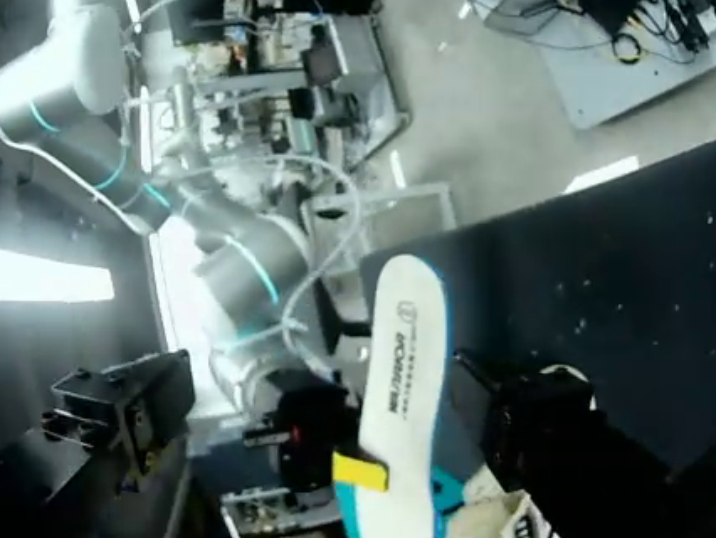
Please report the distance between the lens and the point at (446, 167). Measure in feet. Just the number. 5.3
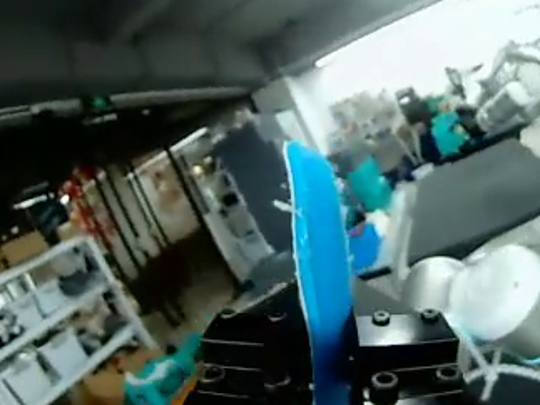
Please report the distance between the lens and the point at (438, 203). Measure in feet. Just the number. 5.2
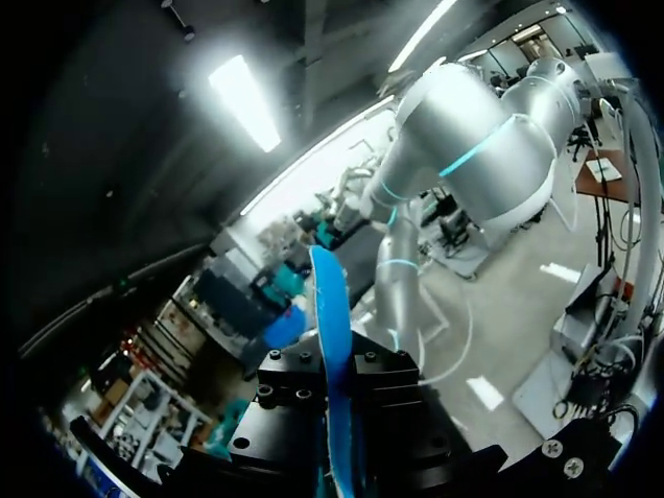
Please report the distance between the lens and the point at (458, 377). Measure in feet. Just the number. 3.3
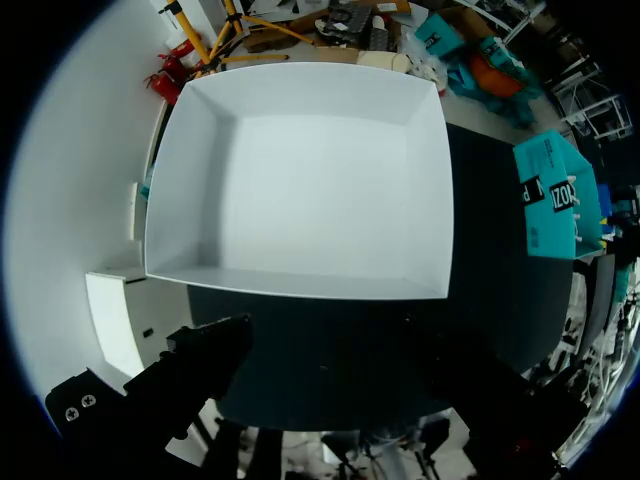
Please report the distance between the lens and the point at (347, 162). Measure in feet. Just the number. 1.1
